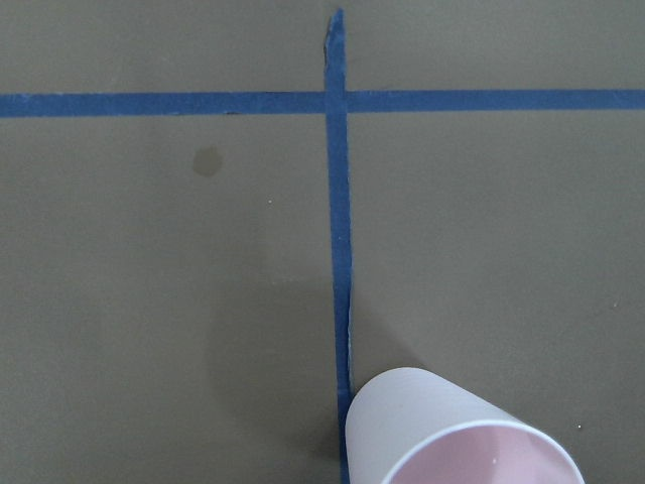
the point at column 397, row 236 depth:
0.226 meters
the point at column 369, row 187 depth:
0.223 meters
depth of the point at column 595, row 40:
0.233 meters
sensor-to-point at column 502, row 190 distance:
0.231 meters
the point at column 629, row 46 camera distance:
0.235 meters
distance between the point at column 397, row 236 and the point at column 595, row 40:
0.140 meters
